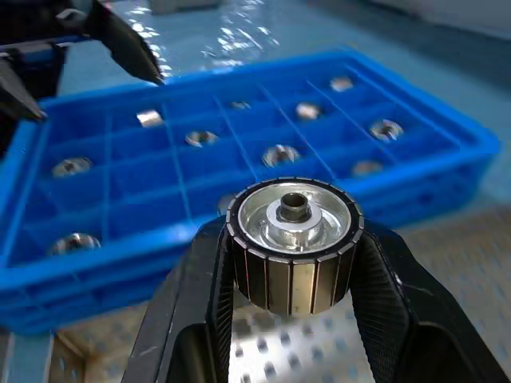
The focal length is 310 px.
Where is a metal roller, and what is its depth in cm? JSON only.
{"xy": [295, 229], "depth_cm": 7.6}
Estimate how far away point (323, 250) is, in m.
0.074
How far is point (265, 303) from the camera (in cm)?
8.1
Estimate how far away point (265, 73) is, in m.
0.354
